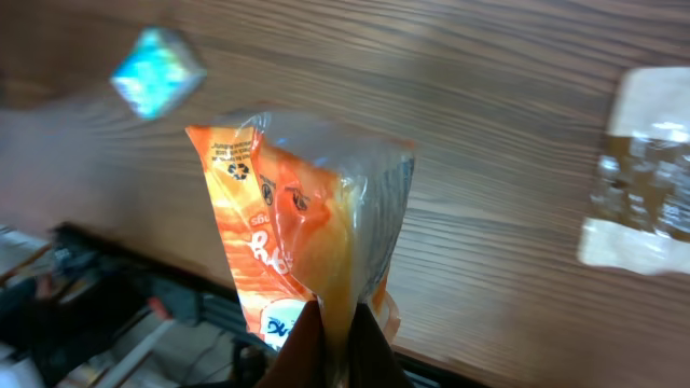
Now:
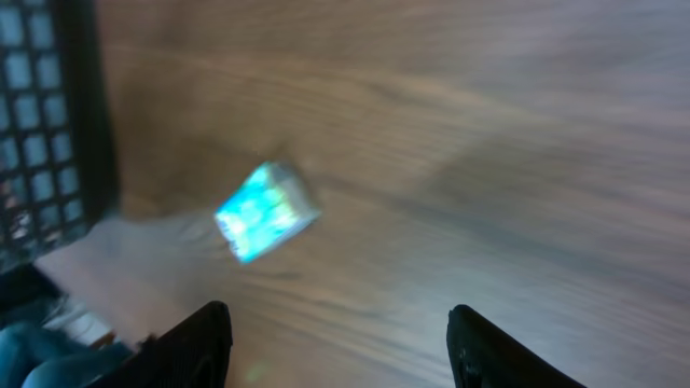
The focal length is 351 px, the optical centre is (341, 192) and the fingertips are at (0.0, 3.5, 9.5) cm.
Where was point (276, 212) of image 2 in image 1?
[169, 68]
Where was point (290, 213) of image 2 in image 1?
[181, 69]
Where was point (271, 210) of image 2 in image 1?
[164, 67]
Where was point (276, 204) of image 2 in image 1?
[168, 61]
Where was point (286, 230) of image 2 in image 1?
[180, 83]
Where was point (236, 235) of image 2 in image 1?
[135, 93]
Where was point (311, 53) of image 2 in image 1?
out of view
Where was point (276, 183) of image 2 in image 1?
[165, 44]
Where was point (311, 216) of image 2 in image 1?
[201, 73]
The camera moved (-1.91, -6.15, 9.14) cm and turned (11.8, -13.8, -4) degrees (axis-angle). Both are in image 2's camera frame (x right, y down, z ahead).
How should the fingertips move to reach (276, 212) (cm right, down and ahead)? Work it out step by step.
Same point in image 1: (169, 68)
Lens distortion: small
Without the rotation = (169, 68) rotated by (-11.8, 13.8, 4) degrees = (276, 144)
Shift in y = 144 - 212 = -68 px
Pixels from centre = 144 - 192 = -48 px
Depth = (focal length · move down - pixels from centre · move ahead) / shift = (351 · (-6.15) - (-48) · 9.14) / (-68) = (-2158.65 - (-438.72)) / (-68) = -1719.93 / (-68) = 25.3 cm
Right of the camera = (x - centre x) · depth / focal length = (276 - 341) · 25.3 / 351 = -4.7 cm
Down from the camera = (y - centre y) · depth / focal length = (212 - 192) · 25.3 / 351 = 1.4 cm
Offset = (right, down, depth) - fingertips = (-4.7, 1.4, 25.3) - (0.0, 3.5, 9.5) = (-4.7, -2.1, 15.8) cm
Between the fingers? no
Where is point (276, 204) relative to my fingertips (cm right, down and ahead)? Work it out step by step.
Same point in image 1: (168, 61)
Lens distortion: small
Without the rotation = (168, 61) rotated by (-11.8, 13.8, 4) degrees = (276, 138)
Shift in y = 138 - 204 = -66 px
Pixels from centre = 138 - 192 = -54 px
Depth = (focal length · move down - pixels from centre · move ahead) / shift = (351 · (-6.15) - (-54) · 9.14) / (-66) = (-2158.65 - (-493.56)) / (-66) = -1665.09 / (-66) = 25.2 cm
Right of the camera = (x - centre x) · depth / focal length = (276 - 341) · 25.2 / 351 = -4.7 cm
Down from the camera = (y - centre y) · depth / focal length = (204 - 192) · 25.2 / 351 = 0.9 cm
Offset = (right, down, depth) - fingertips = (-4.7, 0.9, 25.2) - (0.0, 3.5, 9.5) = (-4.7, -2.6, 15.7) cm
Between the fingers? no
